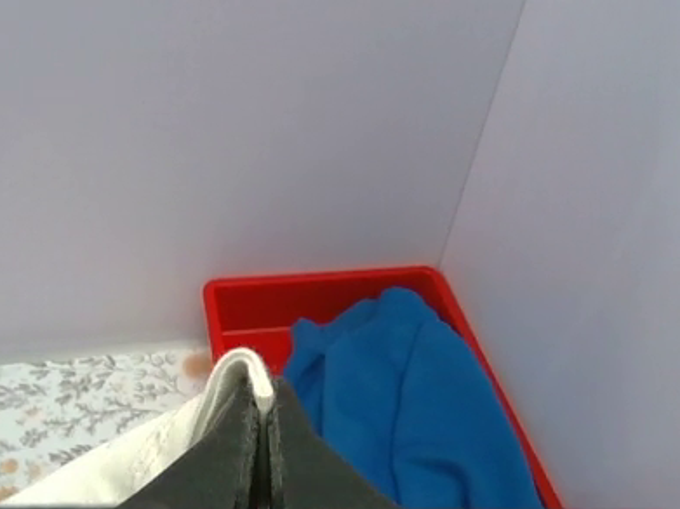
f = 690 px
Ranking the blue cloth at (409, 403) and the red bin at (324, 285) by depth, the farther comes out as the red bin.
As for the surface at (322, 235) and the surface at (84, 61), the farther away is the surface at (322, 235).
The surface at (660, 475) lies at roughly 513 mm from the camera.
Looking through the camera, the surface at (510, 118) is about 701 mm away.
